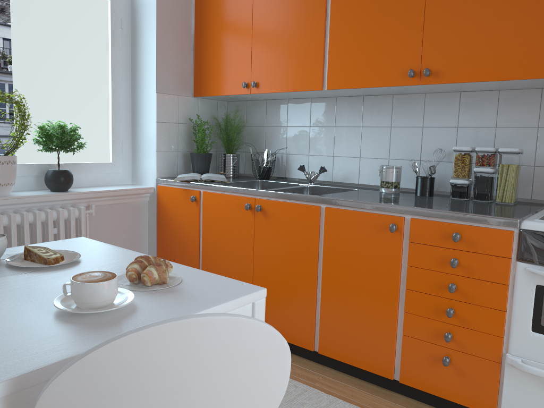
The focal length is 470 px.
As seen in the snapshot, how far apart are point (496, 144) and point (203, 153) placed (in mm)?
1721

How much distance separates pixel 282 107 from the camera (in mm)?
3221

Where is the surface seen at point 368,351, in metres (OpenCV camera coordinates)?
(0.51, 0.71, 2.19)

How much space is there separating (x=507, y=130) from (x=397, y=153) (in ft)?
1.92

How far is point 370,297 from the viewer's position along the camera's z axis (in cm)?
216

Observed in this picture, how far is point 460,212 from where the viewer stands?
1.89m

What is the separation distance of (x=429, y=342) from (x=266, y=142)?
5.91ft

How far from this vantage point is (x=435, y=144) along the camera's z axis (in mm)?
2583

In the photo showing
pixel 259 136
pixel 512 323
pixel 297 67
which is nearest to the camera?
pixel 512 323

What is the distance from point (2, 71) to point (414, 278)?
7.71 ft

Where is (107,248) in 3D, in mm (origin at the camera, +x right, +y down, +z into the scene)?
(-480, 158, 1502)

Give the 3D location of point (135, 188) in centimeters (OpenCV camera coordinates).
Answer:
(-78, -7, 299)

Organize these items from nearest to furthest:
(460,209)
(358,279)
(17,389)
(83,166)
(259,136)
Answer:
(17,389)
(460,209)
(358,279)
(83,166)
(259,136)

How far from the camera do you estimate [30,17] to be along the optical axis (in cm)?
262

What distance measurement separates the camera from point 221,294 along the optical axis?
109 centimetres

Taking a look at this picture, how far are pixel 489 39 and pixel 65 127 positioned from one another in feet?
7.15

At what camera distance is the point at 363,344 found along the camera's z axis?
221 centimetres

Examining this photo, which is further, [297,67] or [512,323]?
[297,67]

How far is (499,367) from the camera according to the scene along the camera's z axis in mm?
1832

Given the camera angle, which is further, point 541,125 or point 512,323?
point 541,125

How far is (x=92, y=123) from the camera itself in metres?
2.98

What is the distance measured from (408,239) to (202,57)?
74.9 inches

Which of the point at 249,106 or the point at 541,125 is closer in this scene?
the point at 541,125
